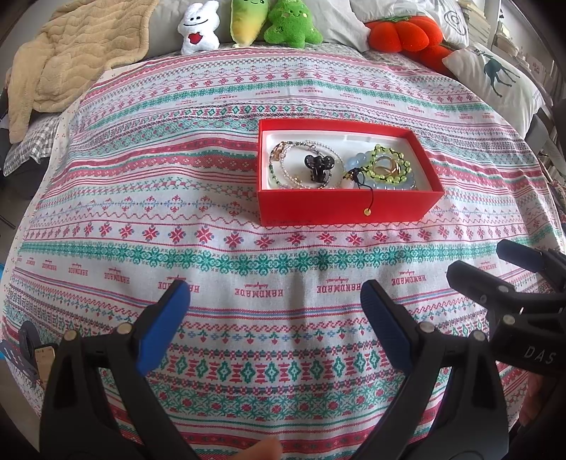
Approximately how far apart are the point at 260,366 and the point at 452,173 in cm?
34.0

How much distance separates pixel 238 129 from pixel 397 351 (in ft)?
0.919

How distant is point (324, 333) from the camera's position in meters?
0.154

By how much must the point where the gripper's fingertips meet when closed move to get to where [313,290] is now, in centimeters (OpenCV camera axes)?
(3.4, 2.2, 4.4)

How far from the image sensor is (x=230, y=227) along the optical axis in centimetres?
20.3

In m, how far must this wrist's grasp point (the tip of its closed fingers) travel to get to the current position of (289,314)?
0.056

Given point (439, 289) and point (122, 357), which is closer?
point (122, 357)

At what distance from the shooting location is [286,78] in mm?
325

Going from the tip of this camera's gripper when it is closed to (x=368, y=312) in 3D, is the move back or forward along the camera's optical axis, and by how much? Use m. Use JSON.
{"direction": "back", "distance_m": 0.031}

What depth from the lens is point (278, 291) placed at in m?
0.177

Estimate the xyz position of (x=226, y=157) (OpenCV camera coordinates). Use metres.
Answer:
(-0.056, -0.077, 0.244)

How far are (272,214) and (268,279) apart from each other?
57 millimetres

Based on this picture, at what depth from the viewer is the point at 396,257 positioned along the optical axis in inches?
7.24

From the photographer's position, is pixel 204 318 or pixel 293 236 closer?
pixel 204 318

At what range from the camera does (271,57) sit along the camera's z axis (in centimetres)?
34.0

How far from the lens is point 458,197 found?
0.711ft

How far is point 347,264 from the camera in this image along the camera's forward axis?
0.184 meters

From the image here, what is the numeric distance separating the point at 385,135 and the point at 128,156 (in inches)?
13.21

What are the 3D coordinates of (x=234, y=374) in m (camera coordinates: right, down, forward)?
(-0.029, 0.112, 0.132)

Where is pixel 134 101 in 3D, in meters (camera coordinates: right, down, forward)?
(-0.281, -0.245, 0.323)

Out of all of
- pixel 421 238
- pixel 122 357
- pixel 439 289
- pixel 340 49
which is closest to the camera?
pixel 122 357

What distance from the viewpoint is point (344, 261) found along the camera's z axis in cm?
18.5

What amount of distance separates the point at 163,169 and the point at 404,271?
0.915ft

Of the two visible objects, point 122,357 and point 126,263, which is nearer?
point 122,357

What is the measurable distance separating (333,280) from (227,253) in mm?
97

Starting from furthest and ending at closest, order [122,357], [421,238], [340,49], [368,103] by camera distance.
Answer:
[340,49] → [368,103] → [421,238] → [122,357]

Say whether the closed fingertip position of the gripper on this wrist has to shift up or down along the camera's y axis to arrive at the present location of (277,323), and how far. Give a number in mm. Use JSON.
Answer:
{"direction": "down", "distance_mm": 46}
